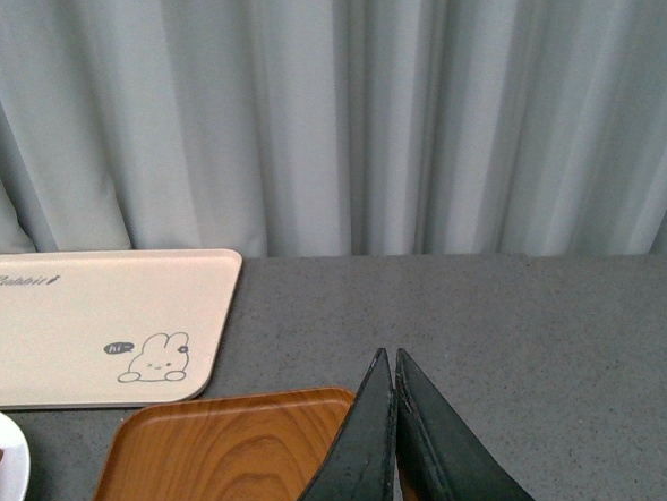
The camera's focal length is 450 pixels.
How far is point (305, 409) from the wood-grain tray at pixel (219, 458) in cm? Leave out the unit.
8.5
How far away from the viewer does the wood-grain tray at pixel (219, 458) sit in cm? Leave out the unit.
37.8
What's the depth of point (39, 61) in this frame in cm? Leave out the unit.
50.2
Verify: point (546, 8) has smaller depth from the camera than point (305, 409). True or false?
false
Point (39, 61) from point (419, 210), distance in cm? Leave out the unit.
49.2
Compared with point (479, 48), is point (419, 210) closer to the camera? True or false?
false
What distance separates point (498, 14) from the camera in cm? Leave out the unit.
50.2
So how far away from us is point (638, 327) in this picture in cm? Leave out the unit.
50.6
